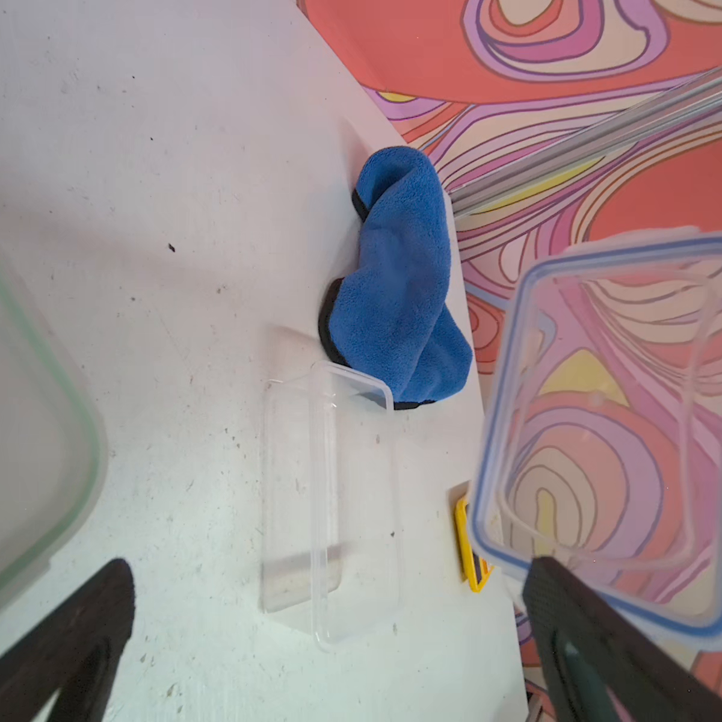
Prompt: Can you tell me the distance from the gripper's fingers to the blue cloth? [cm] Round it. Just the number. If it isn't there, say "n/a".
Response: 30

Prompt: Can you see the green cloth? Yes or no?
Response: No

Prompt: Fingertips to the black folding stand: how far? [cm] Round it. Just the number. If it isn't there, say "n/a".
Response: n/a

